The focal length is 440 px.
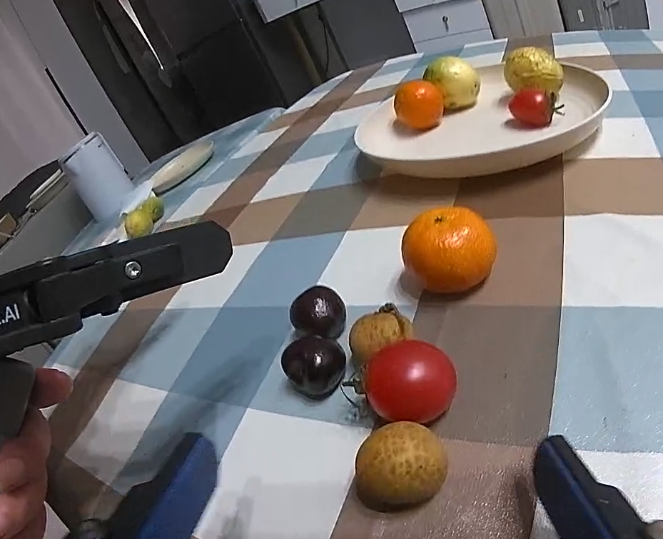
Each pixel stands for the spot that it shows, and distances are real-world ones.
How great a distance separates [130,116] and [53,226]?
1896 mm

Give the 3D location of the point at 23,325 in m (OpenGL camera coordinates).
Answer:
(-0.092, -0.013, -0.106)

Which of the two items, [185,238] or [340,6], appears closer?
[185,238]

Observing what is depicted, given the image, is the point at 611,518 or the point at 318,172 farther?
the point at 318,172

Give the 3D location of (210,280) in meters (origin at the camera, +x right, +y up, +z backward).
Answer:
(-0.088, -0.006, -0.311)

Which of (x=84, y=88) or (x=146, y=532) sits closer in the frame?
(x=146, y=532)

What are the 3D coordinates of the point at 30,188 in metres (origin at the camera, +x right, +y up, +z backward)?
(-1.316, 0.396, -1.560)

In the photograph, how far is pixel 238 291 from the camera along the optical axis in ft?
0.923

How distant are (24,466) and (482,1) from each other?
191.5 cm

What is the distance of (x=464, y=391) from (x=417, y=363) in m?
0.028

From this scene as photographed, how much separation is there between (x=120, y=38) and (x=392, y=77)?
2.565 meters

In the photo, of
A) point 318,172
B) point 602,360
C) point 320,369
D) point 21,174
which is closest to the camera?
point 602,360

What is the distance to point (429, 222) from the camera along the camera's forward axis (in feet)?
0.615

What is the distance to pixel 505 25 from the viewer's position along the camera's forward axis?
1487 millimetres

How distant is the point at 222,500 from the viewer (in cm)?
16.0

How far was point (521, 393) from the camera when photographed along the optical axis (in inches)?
5.60

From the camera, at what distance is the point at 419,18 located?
1.626 meters

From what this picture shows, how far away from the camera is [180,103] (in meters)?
2.510

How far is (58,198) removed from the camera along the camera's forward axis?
1194mm

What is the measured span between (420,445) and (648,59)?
0.467 meters

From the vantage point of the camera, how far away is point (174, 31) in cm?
204.3

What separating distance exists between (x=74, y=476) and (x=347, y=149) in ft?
1.126

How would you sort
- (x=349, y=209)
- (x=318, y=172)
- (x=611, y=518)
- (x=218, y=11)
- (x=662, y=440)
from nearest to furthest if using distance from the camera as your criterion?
(x=611, y=518)
(x=662, y=440)
(x=349, y=209)
(x=318, y=172)
(x=218, y=11)
